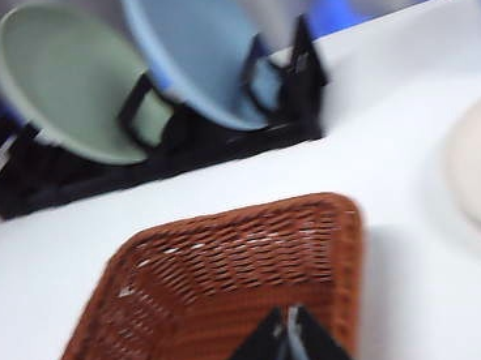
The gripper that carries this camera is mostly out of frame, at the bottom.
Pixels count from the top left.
To reach the basket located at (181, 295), the hand has to go left.
The approach-axis offset between the TCP and the basket is 30.1 centimetres.
